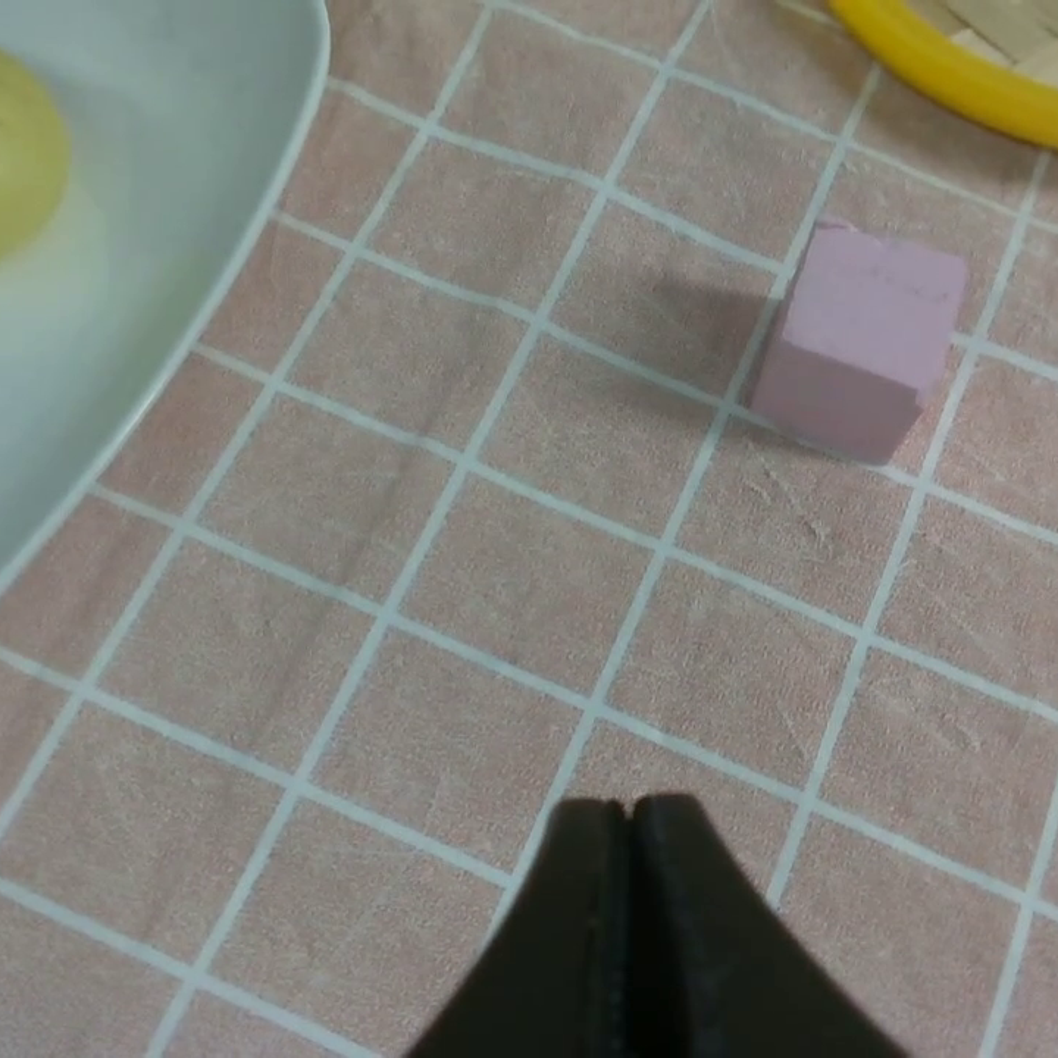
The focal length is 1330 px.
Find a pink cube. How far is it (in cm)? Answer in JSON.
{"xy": [855, 354], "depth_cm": 27.7}
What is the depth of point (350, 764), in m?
0.272
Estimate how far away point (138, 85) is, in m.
0.325
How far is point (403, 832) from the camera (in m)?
0.268
